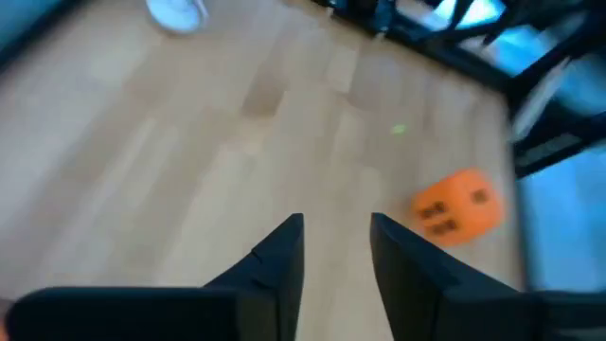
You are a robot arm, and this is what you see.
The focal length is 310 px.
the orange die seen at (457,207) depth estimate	0.383 m
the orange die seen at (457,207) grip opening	0.108 m
